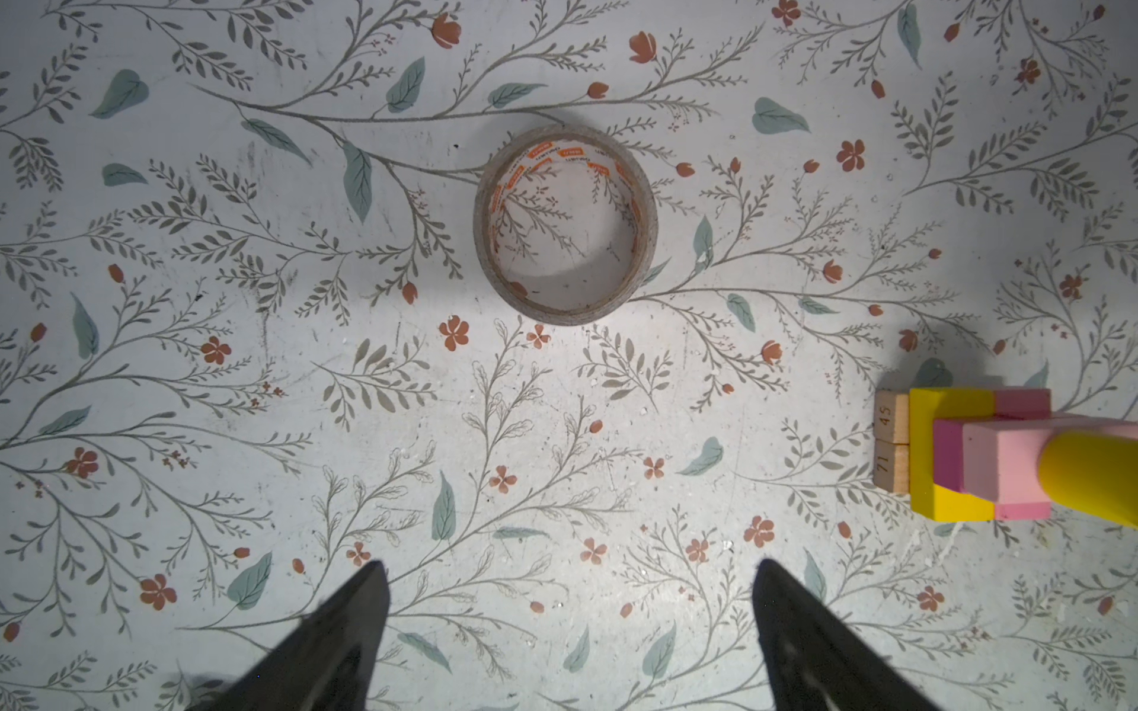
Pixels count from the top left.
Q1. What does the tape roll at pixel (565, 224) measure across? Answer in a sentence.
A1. Width-wise, the tape roll at pixel (565, 224) comes in at 8.9cm.

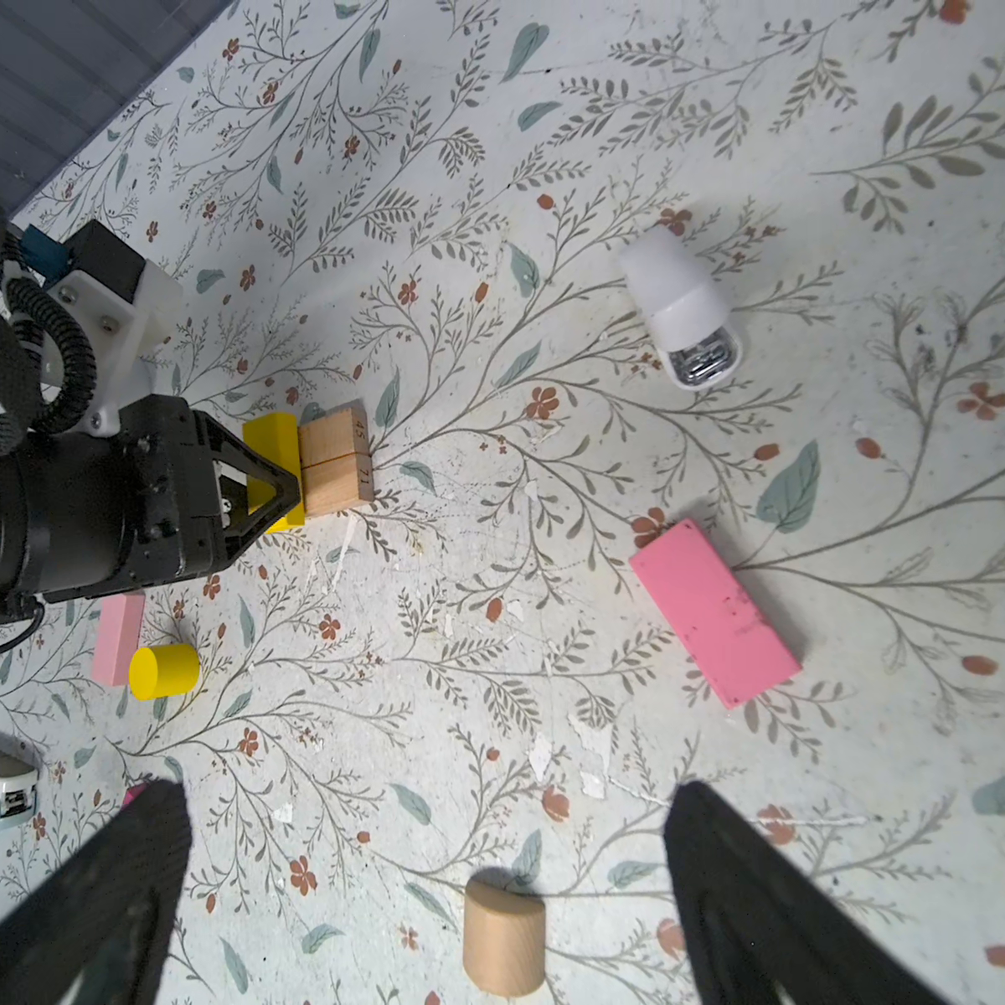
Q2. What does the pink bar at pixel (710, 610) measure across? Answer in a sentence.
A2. Width-wise, the pink bar at pixel (710, 610) comes in at 2.8cm.

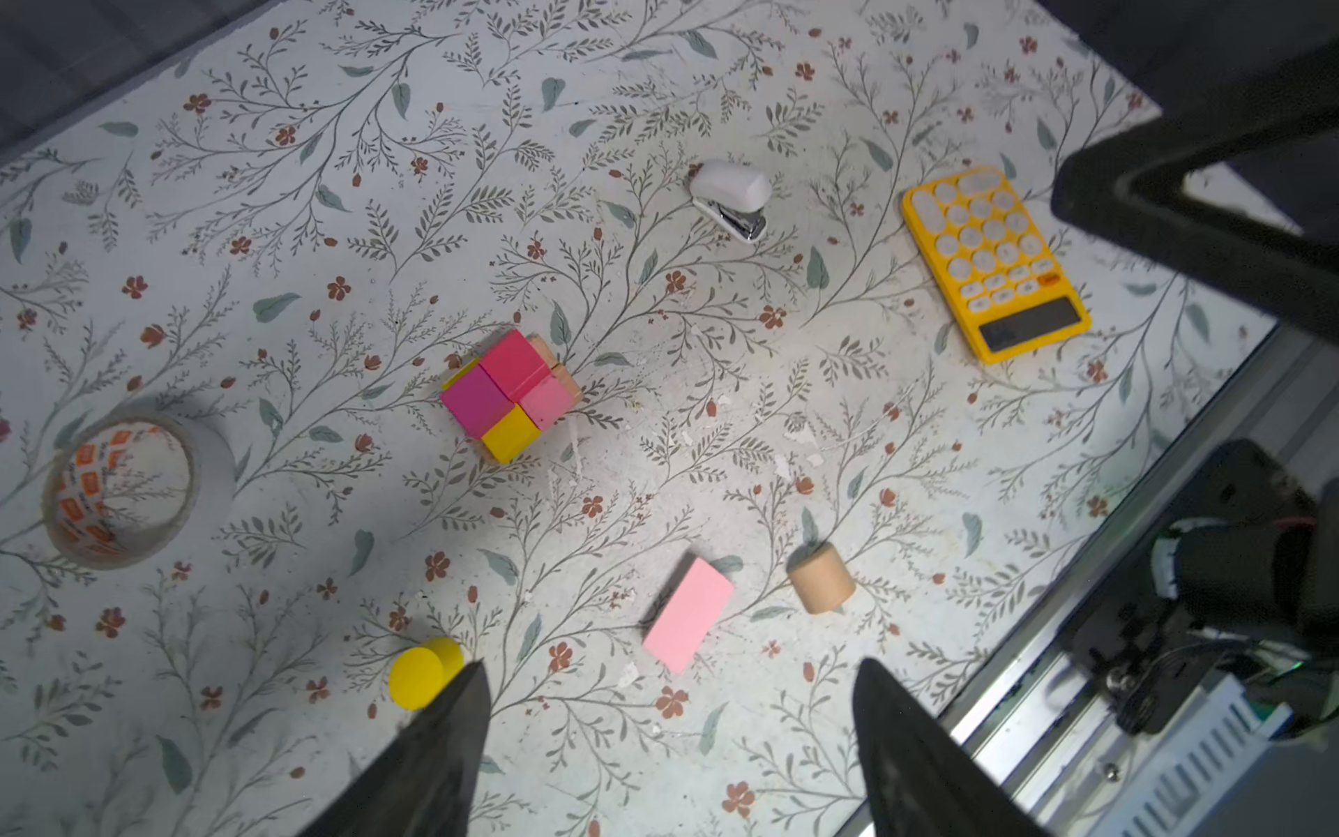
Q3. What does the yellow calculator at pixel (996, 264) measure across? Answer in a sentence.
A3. Width-wise, the yellow calculator at pixel (996, 264) comes in at 9.0cm.

